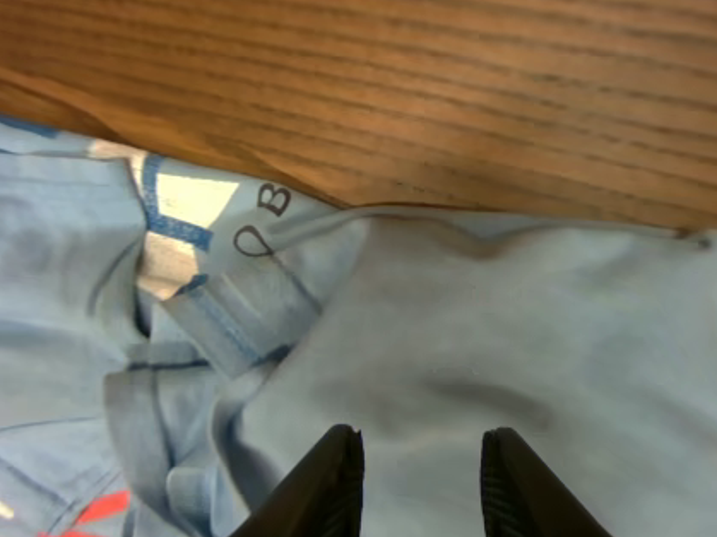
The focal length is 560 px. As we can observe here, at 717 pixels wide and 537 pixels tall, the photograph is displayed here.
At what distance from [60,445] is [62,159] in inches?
4.25

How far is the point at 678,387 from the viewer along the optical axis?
162 millimetres

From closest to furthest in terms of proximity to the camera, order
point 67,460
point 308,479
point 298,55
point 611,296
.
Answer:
point 308,479
point 611,296
point 298,55
point 67,460

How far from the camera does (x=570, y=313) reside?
16.6 centimetres

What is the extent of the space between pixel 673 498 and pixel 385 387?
97 mm

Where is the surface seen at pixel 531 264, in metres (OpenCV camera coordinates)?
(0.054, -0.001, 0.167)

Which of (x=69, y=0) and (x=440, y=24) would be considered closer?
(x=440, y=24)

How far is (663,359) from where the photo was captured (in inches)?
6.37

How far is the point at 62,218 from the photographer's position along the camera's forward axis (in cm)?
21.2

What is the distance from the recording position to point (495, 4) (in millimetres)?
173

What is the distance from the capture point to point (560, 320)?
0.167 metres

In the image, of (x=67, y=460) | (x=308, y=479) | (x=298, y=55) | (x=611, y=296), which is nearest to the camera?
(x=308, y=479)

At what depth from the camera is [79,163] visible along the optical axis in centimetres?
20.4

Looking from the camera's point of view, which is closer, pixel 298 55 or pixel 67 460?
pixel 298 55

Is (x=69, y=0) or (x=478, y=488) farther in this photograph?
(x=69, y=0)

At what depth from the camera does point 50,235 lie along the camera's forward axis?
0.212 metres

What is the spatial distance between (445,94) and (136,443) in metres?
0.149

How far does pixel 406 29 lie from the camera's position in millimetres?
181

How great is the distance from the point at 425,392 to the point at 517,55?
4.42 inches

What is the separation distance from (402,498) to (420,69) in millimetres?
141

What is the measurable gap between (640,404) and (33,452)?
0.224m

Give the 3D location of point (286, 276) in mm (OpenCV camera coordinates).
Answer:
(-22, 2, 183)

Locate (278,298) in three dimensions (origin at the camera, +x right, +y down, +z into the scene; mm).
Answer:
(-25, 9, 182)
